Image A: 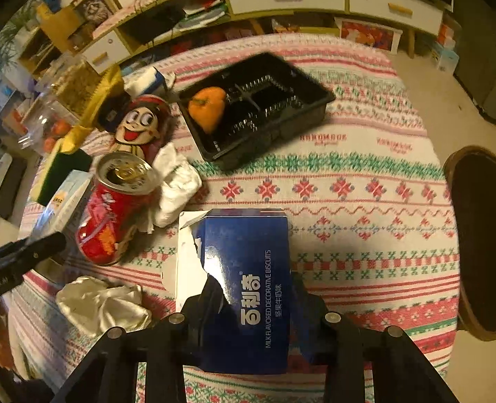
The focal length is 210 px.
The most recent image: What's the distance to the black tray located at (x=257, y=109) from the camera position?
0.177 metres.

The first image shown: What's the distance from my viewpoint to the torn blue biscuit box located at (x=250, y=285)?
0.103 metres.

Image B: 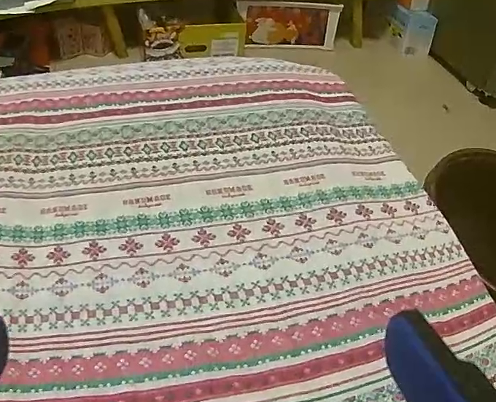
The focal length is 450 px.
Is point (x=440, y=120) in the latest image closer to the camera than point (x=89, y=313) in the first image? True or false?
False.

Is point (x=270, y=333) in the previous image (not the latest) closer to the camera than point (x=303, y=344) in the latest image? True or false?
True.

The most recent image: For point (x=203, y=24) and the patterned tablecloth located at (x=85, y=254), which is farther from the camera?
Point (x=203, y=24).

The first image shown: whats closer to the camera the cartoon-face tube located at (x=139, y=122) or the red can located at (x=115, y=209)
The red can.

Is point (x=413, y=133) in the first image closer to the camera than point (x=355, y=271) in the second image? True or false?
True.

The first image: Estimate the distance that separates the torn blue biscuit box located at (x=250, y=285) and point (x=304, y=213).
0.068 metres.

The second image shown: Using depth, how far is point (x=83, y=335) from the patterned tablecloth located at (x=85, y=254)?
0.069 metres.

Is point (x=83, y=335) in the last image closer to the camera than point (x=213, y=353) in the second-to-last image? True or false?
False.

